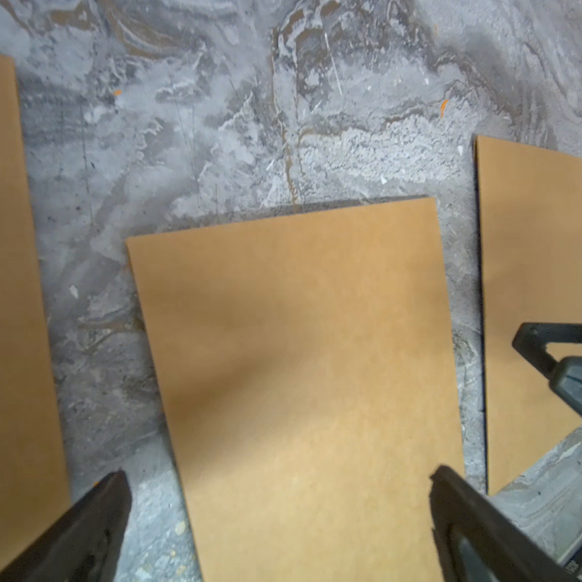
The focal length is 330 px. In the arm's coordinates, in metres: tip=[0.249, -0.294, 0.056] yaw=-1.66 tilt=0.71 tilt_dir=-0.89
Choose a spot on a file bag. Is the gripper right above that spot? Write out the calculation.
File bag: at (300, 353)
Spot straight below the gripper: (226, 433)
Gap right in the image ~ 0.035 m
Gap up in the image ~ 0.027 m
Image right, in the arm's axes = (cos(yaw), sin(yaw)) = (cos(-1.66), sin(-1.66)) = (-0.089, -0.996)
Image up, in the arm's axes = (-sin(yaw), cos(yaw)) = (0.996, -0.089)
Move = gap right * image right + gap up * image up = 0.035 * (-0.089, -0.996) + 0.027 * (0.996, -0.089) = (0.024, -0.037) m
Target = tip + move = (0.249, -0.294) + (0.024, -0.037) = (0.273, -0.331) m
Length of the move = sqrt(0.024**2 + (-0.037)**2) = 0.044 m
Lined up (within 0.02 m)? 0.044 >= 0.02, so no
